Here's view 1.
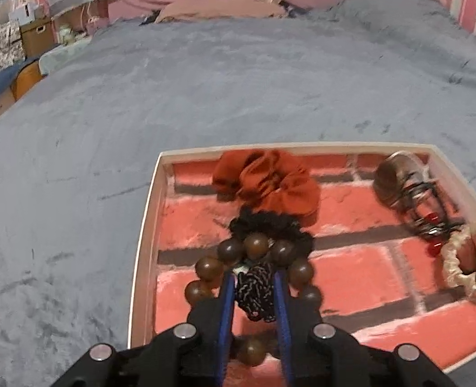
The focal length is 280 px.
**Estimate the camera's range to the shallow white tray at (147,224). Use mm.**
About 211 mm.

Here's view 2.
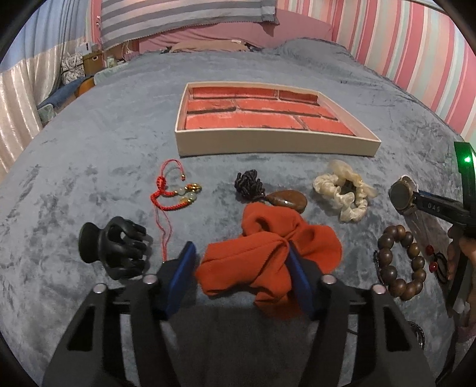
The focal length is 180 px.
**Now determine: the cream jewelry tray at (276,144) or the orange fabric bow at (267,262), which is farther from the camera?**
My answer is the cream jewelry tray.

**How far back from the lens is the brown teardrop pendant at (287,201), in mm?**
168 mm or so.

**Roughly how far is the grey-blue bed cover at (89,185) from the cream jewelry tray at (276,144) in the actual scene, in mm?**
244 mm or so.

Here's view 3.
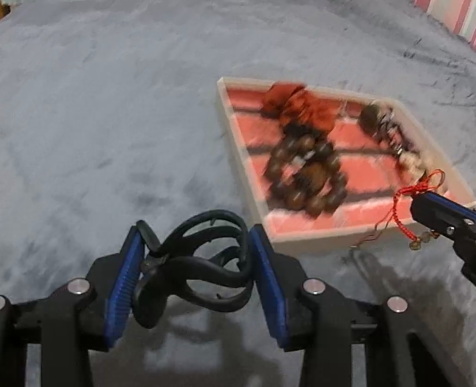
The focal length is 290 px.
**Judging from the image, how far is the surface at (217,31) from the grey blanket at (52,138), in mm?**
Best guess: 459 mm.

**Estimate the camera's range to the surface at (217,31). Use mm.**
Around 573 mm.

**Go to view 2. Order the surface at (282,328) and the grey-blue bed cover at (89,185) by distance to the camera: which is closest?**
I'd say the surface at (282,328).

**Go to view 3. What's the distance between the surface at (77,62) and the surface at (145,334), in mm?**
Roughly 422 mm.

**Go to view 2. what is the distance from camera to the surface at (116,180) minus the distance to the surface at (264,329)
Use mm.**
The gap is 80 mm.

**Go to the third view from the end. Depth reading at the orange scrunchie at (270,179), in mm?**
243 mm or so.

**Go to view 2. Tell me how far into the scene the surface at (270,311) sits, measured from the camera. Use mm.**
102 mm, roughly.

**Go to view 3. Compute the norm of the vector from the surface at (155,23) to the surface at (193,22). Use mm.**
Looks like 98 mm.

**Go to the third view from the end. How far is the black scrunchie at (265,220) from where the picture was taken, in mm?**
The black scrunchie at (265,220) sits about 213 mm away.

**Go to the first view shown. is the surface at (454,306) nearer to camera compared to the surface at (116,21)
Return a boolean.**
true

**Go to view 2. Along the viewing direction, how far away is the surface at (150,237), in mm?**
Estimated at 142 mm.

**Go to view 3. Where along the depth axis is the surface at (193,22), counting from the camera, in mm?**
Roughly 594 mm from the viewpoint.

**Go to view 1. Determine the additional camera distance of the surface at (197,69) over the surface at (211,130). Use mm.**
By about 196 mm.

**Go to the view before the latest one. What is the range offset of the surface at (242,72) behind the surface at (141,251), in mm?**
Around 434 mm, I think.

